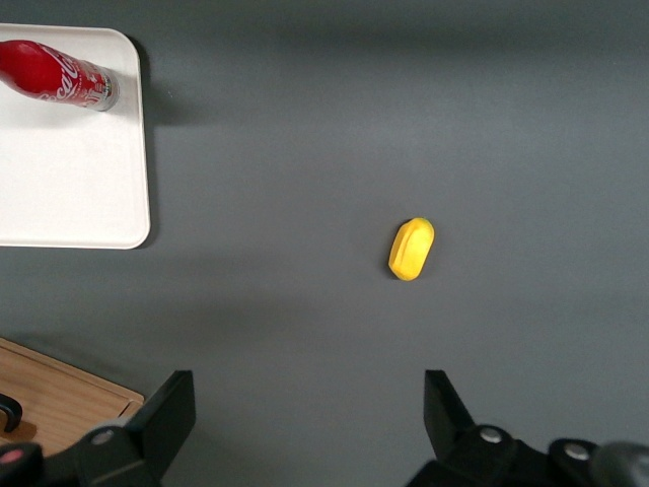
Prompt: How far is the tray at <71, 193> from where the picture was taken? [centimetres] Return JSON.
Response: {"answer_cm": 50.3}

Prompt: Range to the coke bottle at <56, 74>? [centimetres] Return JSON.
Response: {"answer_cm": 36.7}

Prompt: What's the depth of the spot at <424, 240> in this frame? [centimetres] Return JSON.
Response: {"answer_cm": 49.0}

